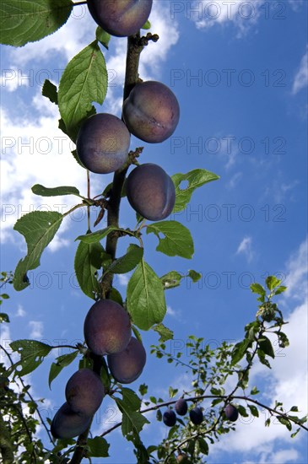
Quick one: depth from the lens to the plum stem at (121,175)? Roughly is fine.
23 inches
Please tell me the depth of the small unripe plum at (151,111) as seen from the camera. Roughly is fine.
21 inches
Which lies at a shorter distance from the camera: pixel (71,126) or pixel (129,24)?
pixel (129,24)
